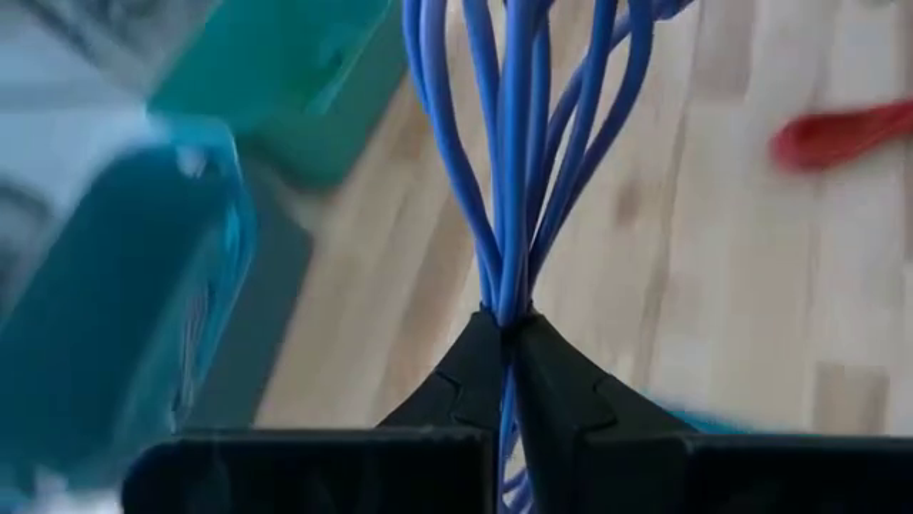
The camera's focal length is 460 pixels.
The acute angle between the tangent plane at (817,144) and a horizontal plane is 13°.
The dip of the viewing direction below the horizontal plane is 57°.
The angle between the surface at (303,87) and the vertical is 88°.
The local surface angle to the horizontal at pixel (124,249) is 85°.
